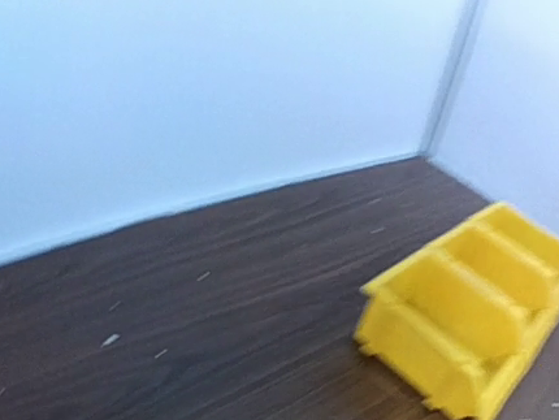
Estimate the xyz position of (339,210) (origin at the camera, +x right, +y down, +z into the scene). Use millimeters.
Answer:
(103, 0, 743)

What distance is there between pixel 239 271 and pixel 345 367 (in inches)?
7.59

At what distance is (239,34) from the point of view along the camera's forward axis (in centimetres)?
57.8

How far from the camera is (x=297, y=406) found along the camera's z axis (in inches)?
15.63

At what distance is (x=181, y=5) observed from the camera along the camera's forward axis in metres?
0.50

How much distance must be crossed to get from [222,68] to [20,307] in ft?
1.33

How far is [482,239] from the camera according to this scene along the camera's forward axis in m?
0.55

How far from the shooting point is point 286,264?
0.59 metres

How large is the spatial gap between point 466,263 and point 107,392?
0.48 m

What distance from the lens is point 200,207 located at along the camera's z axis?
2.256 feet

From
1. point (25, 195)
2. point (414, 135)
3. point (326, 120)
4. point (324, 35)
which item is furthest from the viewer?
point (414, 135)

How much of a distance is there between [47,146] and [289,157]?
1.339ft

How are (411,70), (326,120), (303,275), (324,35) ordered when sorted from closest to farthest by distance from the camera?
(303,275) < (324,35) < (326,120) < (411,70)

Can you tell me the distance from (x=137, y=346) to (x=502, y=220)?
54.9 cm

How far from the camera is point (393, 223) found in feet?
2.40

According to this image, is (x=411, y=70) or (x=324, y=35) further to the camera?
(x=411, y=70)

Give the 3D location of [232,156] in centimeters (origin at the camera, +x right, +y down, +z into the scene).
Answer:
(-7.4, -8.3, 67.9)

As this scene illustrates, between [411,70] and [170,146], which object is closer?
[170,146]

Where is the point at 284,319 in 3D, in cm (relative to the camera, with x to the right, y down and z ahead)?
(0.5, 12.8, 50.1)

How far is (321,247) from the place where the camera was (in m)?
0.64

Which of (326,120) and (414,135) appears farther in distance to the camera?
(414,135)

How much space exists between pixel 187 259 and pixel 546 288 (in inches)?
18.71

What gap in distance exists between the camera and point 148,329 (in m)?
0.46
